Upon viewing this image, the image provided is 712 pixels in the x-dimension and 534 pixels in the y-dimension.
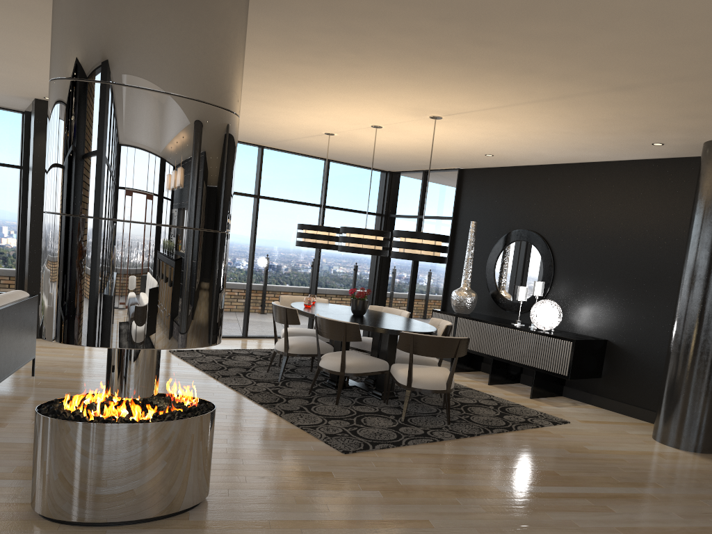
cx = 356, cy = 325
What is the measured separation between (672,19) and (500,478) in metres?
2.91

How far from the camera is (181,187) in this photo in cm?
289

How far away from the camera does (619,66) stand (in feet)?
12.2

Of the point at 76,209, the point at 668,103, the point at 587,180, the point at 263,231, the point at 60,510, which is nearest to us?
the point at 76,209

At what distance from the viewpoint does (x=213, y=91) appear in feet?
9.59

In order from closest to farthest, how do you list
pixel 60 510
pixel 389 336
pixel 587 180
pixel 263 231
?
pixel 60 510 → pixel 389 336 → pixel 587 180 → pixel 263 231

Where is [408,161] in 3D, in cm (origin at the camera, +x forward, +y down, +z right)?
(857, -229, 73)

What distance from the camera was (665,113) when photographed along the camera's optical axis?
4.67m

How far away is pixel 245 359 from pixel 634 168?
4.85 metres

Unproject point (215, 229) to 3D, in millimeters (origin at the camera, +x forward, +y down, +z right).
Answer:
(3072, -481, -705)

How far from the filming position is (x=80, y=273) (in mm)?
2798

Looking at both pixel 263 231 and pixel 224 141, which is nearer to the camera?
pixel 224 141

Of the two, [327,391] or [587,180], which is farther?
[587,180]

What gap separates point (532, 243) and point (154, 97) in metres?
5.80

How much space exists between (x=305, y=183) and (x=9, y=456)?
6.25 m

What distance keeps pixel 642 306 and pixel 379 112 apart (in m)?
3.44

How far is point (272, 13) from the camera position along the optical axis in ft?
11.4

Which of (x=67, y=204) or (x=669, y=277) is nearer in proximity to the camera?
(x=67, y=204)

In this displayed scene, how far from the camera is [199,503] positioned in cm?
330

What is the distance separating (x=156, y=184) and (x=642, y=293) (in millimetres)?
5430

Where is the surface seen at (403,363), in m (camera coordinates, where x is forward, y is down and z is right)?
(5.79, 0.36, 0.45)

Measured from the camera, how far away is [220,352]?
7.56m

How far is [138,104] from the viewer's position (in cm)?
274
